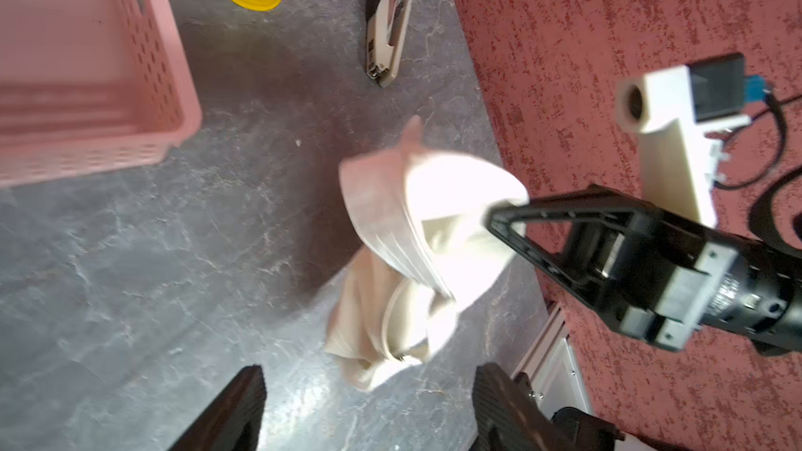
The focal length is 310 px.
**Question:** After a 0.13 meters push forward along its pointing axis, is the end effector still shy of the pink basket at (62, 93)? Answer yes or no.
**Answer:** Yes

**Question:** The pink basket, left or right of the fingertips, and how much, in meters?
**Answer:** Left: 0.227 meters

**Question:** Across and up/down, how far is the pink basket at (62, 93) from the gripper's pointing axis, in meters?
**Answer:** Left: 0.227 meters, up: 0.051 meters

